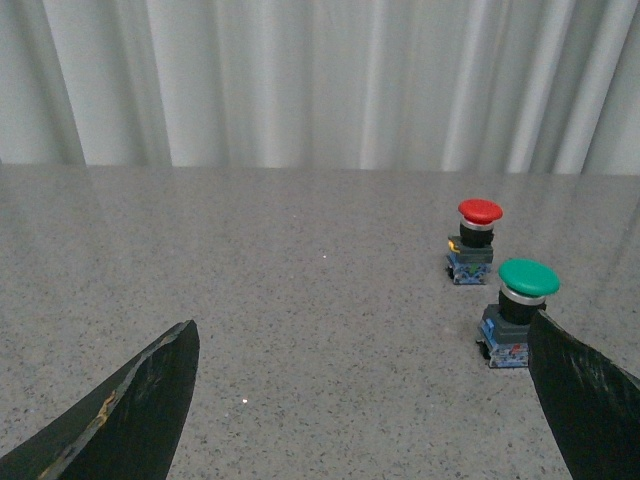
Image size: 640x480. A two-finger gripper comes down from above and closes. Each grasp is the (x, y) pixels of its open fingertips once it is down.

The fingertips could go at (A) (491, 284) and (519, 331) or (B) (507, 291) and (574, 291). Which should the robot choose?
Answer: A

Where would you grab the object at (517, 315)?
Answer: [[459, 299], [579, 313]]

